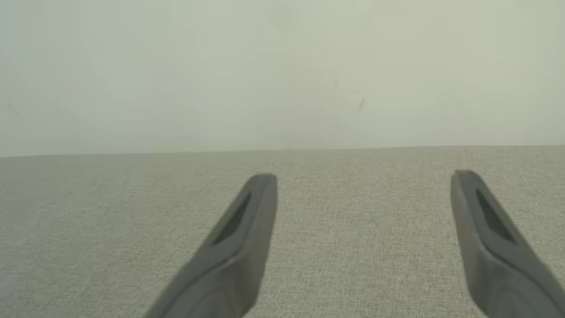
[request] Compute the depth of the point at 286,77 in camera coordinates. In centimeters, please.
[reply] 63.3
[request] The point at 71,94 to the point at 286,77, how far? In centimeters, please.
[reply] 36.0
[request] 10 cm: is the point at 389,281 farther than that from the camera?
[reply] yes
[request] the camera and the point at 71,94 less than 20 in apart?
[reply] no
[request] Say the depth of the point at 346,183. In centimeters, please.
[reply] 39.3
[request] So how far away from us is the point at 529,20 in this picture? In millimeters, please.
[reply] 491
